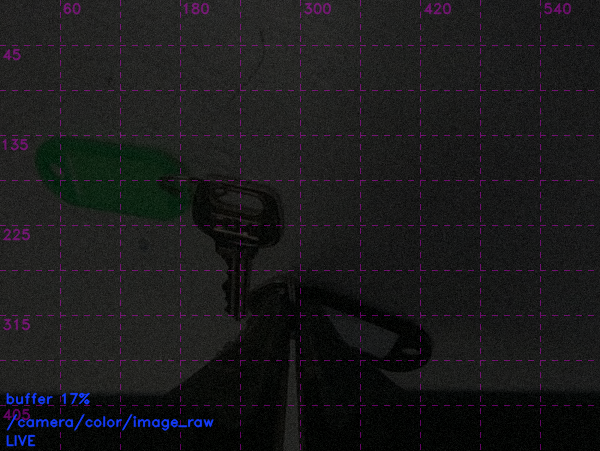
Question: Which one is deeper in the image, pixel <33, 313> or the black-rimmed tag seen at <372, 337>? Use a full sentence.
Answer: Comparing pixel <33, 313> and the black-rimmed tag seen at <372, 337>, the more distant object is pixel <33, 313>.

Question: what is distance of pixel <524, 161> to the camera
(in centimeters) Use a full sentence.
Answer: From where the picture was taken, pixel <524, 161> is about 11.5 centimetres away.

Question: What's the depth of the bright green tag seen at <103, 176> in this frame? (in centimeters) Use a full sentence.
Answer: Relative to the camera, the bright green tag seen at <103, 176> sits at a depth of 14.8 centimetres.

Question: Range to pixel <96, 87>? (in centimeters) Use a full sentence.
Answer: The distance from the camera to pixel <96, 87> is 13.3 centimetres.

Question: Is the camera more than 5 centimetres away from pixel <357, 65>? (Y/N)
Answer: Y.

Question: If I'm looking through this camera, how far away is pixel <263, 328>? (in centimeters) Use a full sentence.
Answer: Pixel <263, 328> has a depth from the camera of 11.0 centimetres.

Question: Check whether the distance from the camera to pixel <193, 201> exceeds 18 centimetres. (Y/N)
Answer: N.

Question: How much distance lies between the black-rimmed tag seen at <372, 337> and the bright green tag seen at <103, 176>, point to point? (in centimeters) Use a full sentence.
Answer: The Euclidean distance from the black-rimmed tag seen at <372, 337> to the bright green tag seen at <103, 176> measures 9.3 centimetres.

